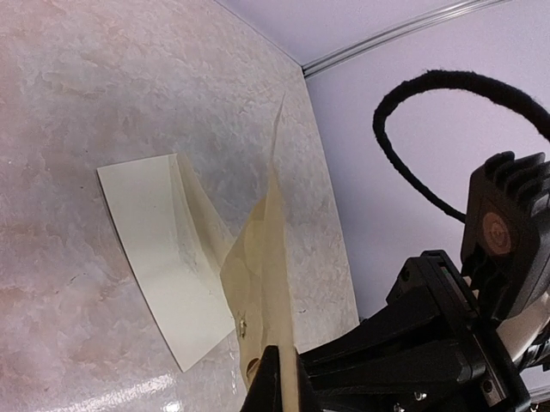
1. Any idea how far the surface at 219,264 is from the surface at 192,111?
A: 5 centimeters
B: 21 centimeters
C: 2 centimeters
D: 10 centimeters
B
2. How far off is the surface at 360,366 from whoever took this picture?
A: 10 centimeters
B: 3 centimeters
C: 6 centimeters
A
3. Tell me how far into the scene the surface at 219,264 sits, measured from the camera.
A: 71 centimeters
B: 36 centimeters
B
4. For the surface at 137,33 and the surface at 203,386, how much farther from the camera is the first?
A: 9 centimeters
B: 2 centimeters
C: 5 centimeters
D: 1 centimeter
C
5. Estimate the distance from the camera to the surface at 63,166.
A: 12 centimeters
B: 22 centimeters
B
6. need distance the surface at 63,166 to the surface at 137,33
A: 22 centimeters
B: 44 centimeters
A
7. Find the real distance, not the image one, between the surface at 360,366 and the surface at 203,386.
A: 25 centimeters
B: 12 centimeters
A
